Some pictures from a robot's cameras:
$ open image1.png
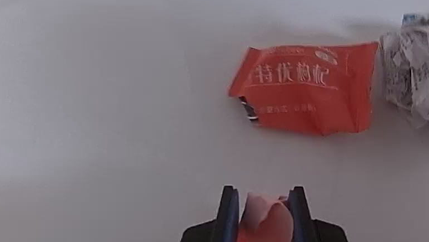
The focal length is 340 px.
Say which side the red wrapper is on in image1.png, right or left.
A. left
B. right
B.
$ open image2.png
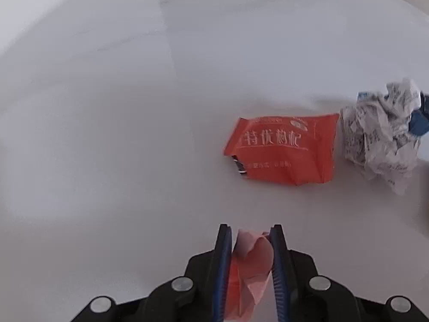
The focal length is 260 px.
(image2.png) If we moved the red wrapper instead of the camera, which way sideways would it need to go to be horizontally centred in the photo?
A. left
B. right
A.
